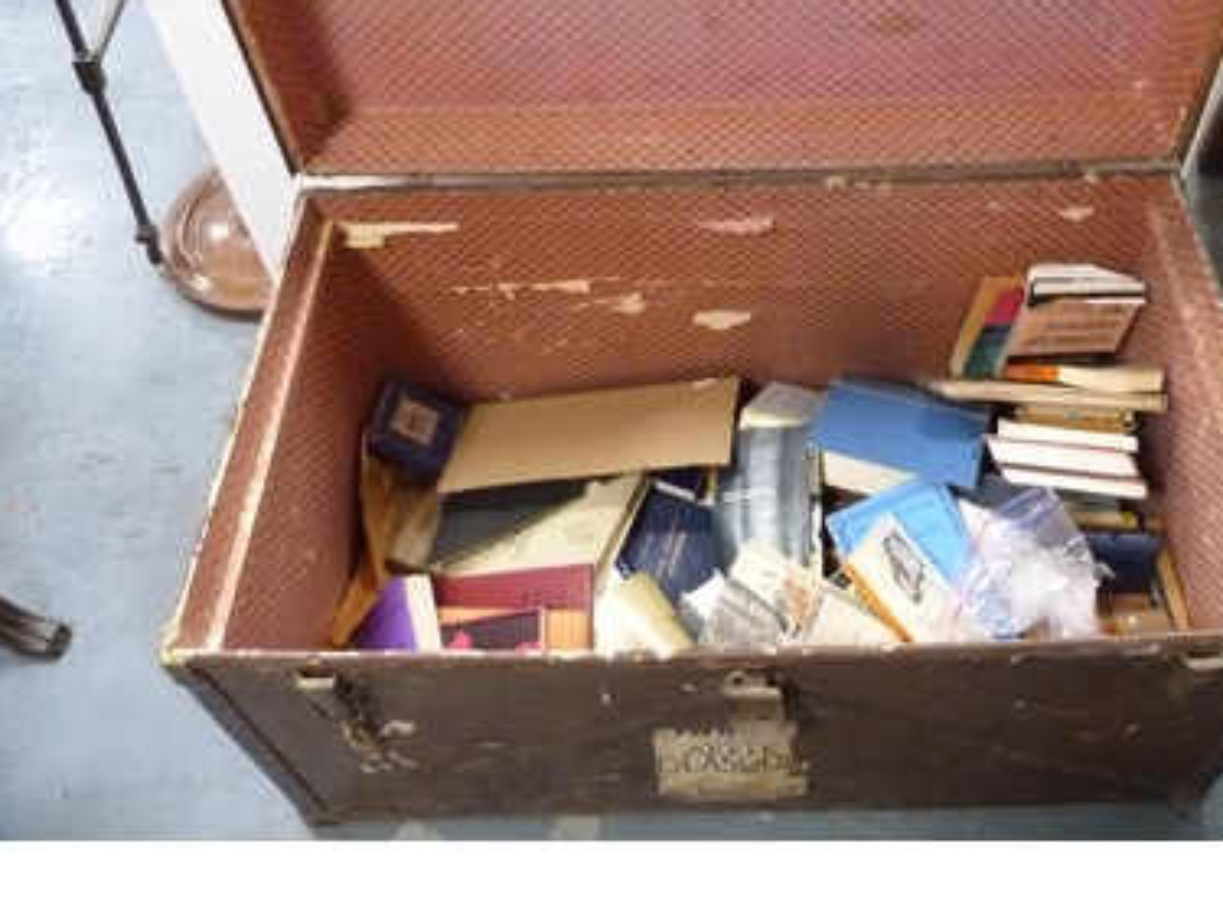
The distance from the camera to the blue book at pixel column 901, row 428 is 150 cm.
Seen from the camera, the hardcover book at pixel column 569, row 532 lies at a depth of 147 cm.
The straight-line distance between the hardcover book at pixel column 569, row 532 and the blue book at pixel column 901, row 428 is 30 cm.
